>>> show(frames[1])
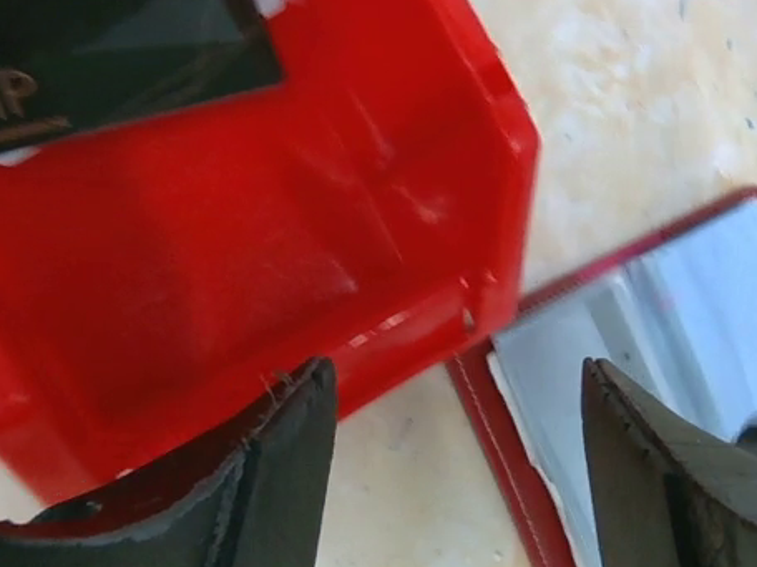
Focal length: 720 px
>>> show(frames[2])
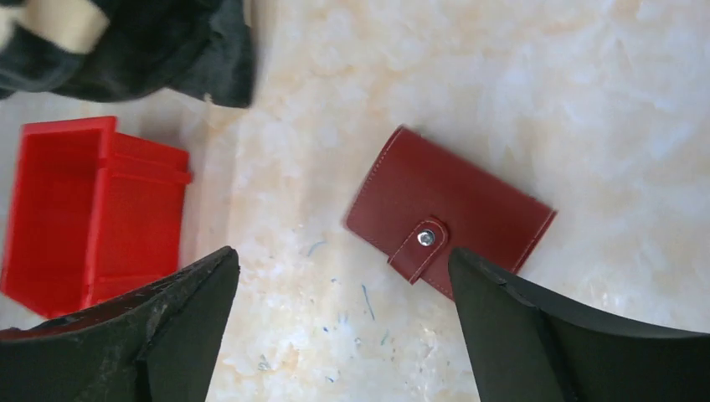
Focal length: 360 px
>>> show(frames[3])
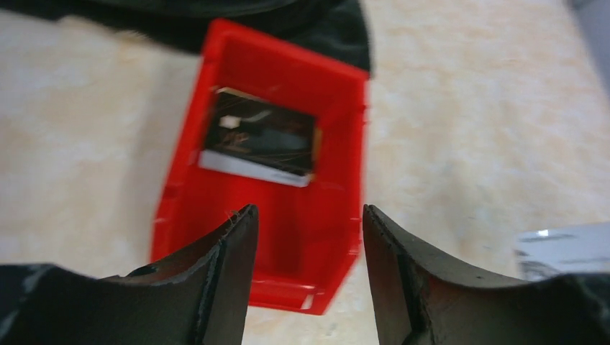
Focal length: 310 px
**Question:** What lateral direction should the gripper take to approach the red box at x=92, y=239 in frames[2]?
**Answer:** Left.

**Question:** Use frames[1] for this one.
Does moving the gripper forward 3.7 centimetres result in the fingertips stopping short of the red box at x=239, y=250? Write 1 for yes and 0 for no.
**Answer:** 1

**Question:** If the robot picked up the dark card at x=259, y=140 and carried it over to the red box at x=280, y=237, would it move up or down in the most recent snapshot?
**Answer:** Down.

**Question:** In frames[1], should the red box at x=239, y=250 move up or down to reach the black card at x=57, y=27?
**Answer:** Up.

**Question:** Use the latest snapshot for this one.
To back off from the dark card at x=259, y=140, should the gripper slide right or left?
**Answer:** Right.

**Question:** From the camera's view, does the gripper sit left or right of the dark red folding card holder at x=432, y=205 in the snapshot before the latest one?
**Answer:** Left.

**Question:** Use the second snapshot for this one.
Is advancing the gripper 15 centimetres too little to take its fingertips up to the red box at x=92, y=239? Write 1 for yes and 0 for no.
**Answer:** 0

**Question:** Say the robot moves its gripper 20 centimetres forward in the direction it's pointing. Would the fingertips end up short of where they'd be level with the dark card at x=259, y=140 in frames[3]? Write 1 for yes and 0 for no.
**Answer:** 0

